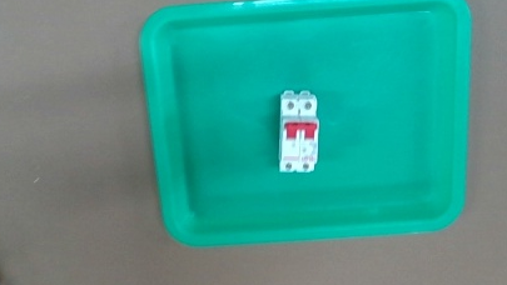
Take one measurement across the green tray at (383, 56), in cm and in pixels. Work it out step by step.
Real size ≈ 33.4 cm
Edges: (151, 129), (467, 106)
Apparent size = sqrt((467 - 151)^2 + (129 - 106)^2) = 317 px
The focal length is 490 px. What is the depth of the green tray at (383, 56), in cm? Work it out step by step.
Depth = focal length * real size / apparent size = 490 * 33.4 / 317 = 51.6 cm
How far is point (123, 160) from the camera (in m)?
0.548
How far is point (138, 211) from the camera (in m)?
0.564
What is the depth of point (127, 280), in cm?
58.7
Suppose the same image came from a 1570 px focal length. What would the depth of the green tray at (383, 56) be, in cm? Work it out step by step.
Depth = focal length * real size / apparent size = 1570 * 33.4 / 317 = 165.4 cm
